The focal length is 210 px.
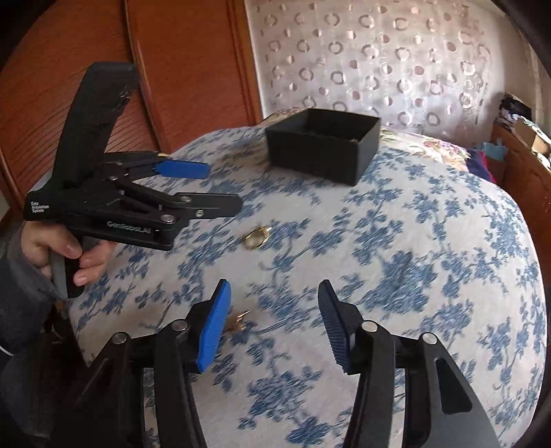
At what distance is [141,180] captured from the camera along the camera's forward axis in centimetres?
35.3

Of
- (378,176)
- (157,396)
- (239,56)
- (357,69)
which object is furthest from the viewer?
(357,69)

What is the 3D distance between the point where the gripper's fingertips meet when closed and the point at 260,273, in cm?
4.2

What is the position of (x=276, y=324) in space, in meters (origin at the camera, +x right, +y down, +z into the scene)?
(0.001, 0.064, 0.137)

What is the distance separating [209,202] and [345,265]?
11.4 centimetres

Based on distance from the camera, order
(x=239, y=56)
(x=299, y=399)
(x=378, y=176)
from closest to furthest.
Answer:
(x=299, y=399) → (x=378, y=176) → (x=239, y=56)

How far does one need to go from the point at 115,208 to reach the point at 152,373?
0.121 metres

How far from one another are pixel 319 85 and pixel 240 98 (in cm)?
103.9

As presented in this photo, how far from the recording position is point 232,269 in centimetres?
17.6

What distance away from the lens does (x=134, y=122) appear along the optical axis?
27.16 inches

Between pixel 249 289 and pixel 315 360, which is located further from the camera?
pixel 249 289

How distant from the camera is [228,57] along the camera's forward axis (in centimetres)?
94.2

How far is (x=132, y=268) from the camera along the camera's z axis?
0.191 meters

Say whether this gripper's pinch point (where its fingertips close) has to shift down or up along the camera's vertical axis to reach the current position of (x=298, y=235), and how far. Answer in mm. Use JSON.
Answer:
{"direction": "up", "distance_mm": 34}

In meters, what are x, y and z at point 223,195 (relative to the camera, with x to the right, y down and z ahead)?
(-0.037, -0.027, 0.150)

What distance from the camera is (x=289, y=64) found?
1674 mm

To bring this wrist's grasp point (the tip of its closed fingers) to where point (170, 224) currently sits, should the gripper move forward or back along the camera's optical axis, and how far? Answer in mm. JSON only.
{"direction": "back", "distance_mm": 28}

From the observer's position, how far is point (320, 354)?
118 millimetres

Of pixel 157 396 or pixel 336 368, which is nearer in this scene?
pixel 157 396

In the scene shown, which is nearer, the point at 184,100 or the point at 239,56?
the point at 184,100

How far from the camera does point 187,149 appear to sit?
0.422 m

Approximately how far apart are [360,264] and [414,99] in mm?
2079

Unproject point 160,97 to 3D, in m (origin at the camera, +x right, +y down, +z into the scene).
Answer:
(-0.524, -0.617, 0.722)

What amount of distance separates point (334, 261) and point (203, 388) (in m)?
0.139

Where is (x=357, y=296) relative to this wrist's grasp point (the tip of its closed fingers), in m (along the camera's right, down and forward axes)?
(0.060, 0.010, 0.013)

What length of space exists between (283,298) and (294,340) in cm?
3.4

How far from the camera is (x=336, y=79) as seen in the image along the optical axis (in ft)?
5.194
